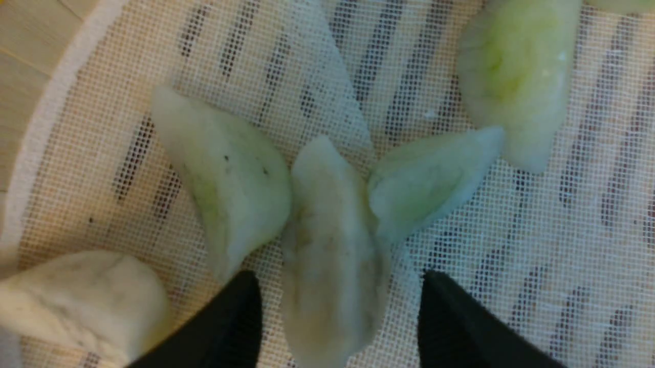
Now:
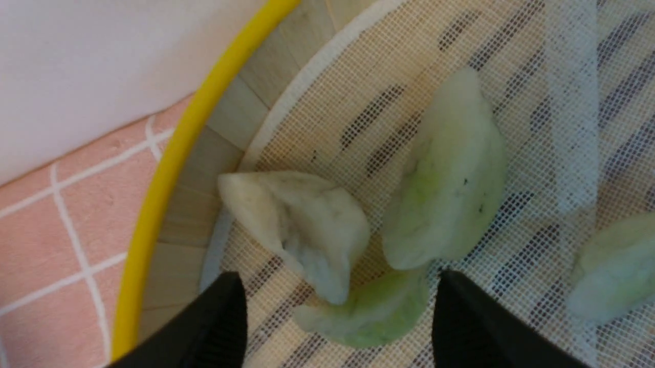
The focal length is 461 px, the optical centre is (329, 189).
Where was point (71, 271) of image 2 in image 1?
out of view
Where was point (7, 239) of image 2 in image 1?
out of view
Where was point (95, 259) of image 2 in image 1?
out of view
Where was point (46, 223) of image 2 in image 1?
out of view
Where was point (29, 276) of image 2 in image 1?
out of view
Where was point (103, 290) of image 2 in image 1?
out of view
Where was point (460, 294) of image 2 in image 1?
on the gripper
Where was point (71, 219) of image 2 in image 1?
out of view
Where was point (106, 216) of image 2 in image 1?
out of view
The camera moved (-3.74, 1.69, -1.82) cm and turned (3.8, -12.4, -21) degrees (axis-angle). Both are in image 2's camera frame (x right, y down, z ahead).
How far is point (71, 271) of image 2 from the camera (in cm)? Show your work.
Match in image 1: out of view, so can't triangulate
Estimated depth ≈ 18.9 cm
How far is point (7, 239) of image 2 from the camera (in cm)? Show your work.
Match in image 1: out of view, so can't triangulate
Estimated depth ≈ 19.3 cm
